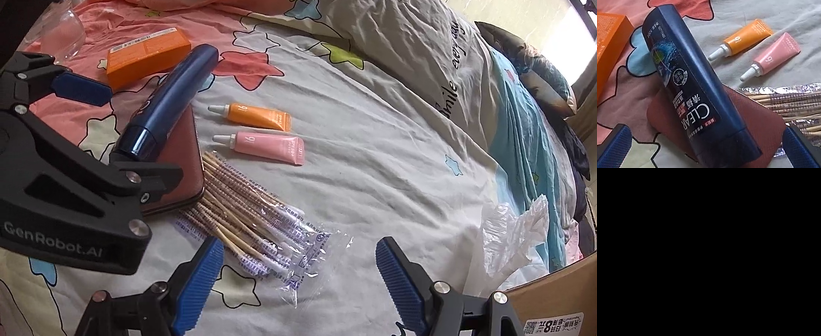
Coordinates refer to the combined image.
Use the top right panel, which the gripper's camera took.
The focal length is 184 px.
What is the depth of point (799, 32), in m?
0.179
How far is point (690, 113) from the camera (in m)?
0.110
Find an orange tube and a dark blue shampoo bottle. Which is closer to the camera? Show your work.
Orange tube: pixel (745, 41), depth ~ 16.8 cm
Dark blue shampoo bottle: pixel (695, 90), depth ~ 11.0 cm
Comparison: 11.0 < 16.8
Closer: dark blue shampoo bottle
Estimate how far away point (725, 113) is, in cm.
10.2
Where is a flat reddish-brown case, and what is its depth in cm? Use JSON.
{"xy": [767, 128], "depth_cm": 12.8}
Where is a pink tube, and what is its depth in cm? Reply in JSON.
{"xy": [773, 56], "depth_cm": 16.0}
